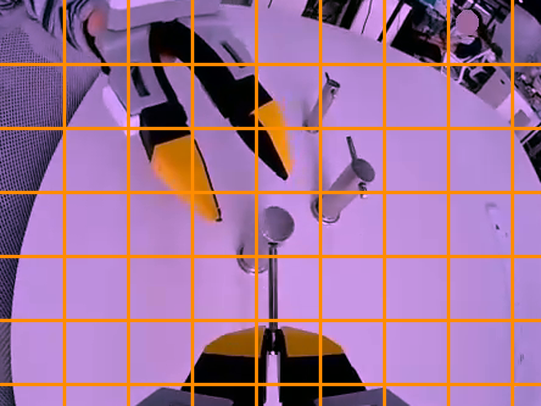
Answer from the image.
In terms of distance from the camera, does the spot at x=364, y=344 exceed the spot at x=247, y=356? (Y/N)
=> Y
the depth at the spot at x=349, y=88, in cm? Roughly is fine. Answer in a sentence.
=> The spot at x=349, y=88 lies at roughly 33 centimeters from the camera.
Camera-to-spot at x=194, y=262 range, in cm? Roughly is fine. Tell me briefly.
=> The depth of the spot at x=194, y=262 is 17 centimeters.
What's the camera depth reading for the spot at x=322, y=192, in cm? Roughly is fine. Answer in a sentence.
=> From where the picture was taken, the spot at x=322, y=192 is about 23 centimeters away.
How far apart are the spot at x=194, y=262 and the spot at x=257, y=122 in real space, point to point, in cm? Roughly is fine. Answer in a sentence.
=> distance from the spot at x=194, y=262 to the spot at x=257, y=122 is roughly 10 centimeters
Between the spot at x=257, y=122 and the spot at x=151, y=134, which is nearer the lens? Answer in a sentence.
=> In this photo, of the spot at x=151, y=134 and the spot at x=257, y=122, the one closer to the camera is the spot at x=151, y=134.
